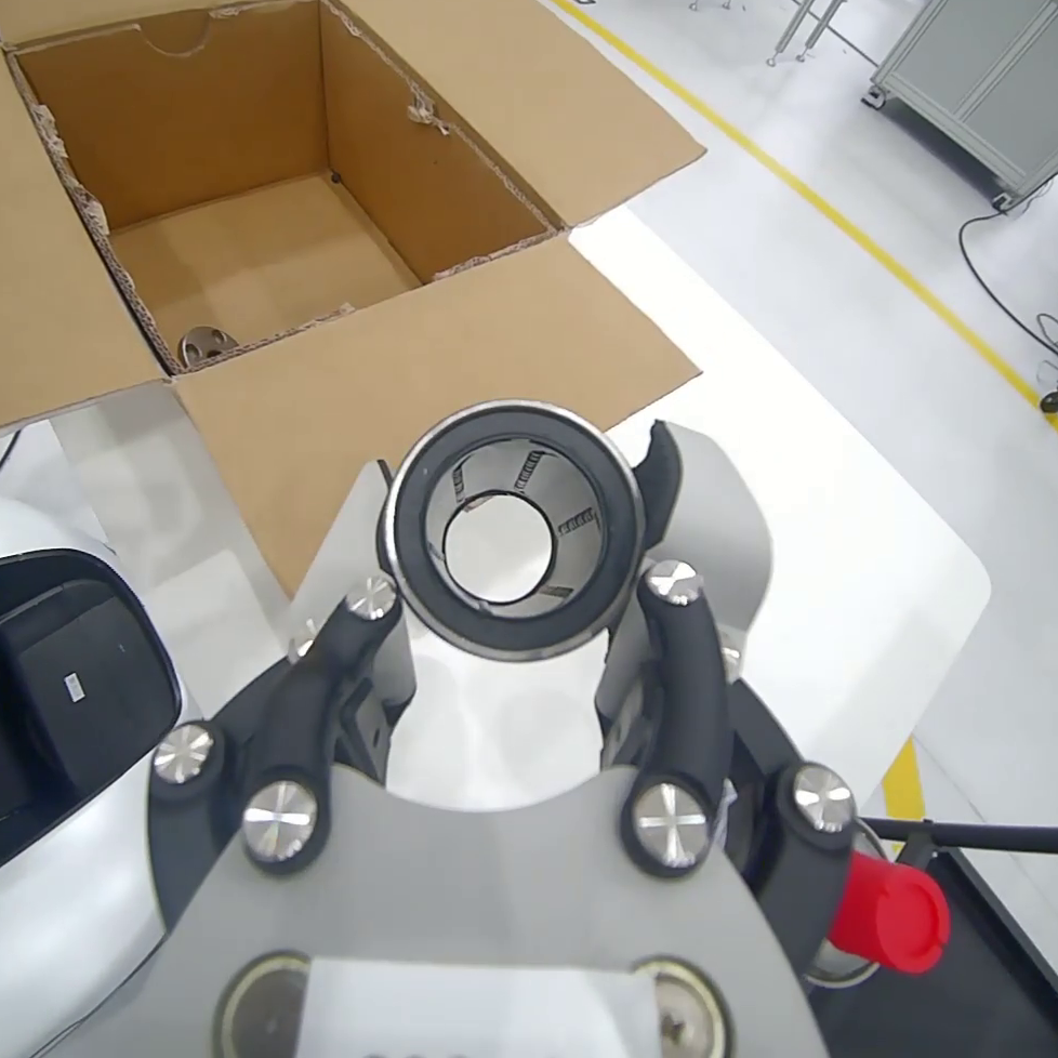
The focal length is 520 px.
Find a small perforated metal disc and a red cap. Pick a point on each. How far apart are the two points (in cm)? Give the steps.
Small perforated metal disc: pixel (201, 341), depth ≈ 37.9 cm
Red cap: pixel (888, 912), depth ≈ 15.7 cm
Offset in the image plane ≈ 42.1 cm
Depth offset = 37.9 − 15.7 = 22.2 cm
Straight-line distance = √(offset in the image plane² + depth offset²) = √(42.1² + 22.2²) = 47.6 cm
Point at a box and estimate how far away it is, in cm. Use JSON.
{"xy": [253, 113], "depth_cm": 43.6}
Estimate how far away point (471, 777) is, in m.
0.325
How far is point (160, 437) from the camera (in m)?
0.386
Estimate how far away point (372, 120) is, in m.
0.419
